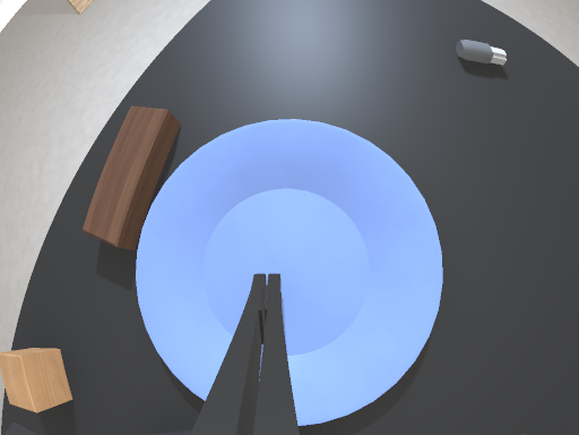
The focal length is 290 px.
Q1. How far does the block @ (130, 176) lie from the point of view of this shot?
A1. 14.6 cm

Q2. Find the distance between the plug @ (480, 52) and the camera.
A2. 15.2 cm

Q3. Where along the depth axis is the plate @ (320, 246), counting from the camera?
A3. 14.5 cm

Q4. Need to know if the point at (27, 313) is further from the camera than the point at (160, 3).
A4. no

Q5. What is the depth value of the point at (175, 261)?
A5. 14.3 cm

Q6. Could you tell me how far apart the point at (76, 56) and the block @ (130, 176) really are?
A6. 191.7 cm

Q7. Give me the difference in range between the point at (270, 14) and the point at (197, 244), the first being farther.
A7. 4.0 cm

